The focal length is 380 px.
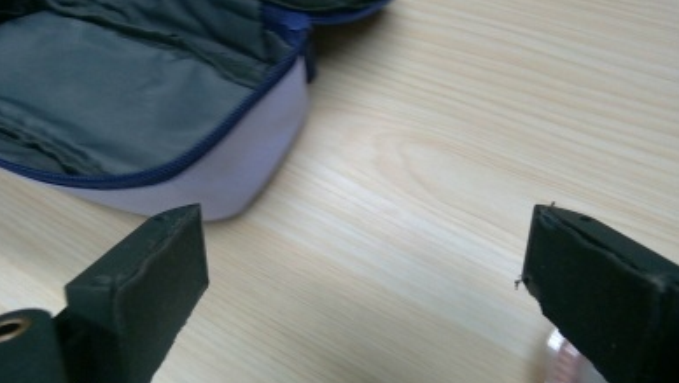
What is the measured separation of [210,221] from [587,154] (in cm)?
18.3

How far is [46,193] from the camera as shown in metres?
0.180

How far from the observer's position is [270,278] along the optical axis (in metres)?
0.157

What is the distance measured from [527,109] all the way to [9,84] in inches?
11.00

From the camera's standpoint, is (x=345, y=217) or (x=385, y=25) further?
(x=385, y=25)

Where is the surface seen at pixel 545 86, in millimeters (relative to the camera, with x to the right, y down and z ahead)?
(113, -58, 212)

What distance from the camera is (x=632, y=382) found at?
66mm

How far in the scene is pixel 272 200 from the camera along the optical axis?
6.95 inches

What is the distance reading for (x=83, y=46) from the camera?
226 millimetres

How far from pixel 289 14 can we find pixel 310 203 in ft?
0.300

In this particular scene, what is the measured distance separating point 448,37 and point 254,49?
4.64 inches

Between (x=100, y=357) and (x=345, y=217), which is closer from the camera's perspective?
(x=100, y=357)

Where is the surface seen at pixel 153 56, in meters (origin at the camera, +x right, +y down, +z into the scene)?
(-0.109, -0.079, 0.219)

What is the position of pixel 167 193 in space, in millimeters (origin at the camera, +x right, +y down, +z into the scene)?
(-64, 1, 139)

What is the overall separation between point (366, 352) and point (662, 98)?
0.676 feet

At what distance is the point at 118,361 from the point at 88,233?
0.133 m

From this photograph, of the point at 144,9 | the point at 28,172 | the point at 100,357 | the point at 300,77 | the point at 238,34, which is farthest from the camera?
the point at 144,9

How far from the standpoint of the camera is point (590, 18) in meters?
0.242

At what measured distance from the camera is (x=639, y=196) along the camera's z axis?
175 mm

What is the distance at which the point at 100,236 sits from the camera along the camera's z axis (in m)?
0.168

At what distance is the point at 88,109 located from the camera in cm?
19.7

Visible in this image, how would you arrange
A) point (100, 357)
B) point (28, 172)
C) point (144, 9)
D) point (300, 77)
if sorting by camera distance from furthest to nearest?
1. point (144, 9)
2. point (300, 77)
3. point (28, 172)
4. point (100, 357)

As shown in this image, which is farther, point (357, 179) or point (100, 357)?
point (357, 179)
